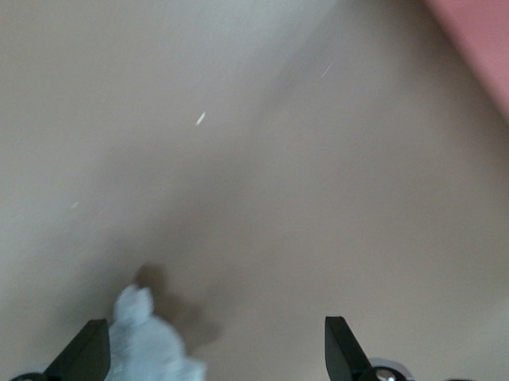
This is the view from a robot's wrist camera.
I need the distance between the fingertips and the toy at [150, 368].
(a) 133 mm (b) 287 mm (c) 423 mm (d) 195 mm
Answer: (d)
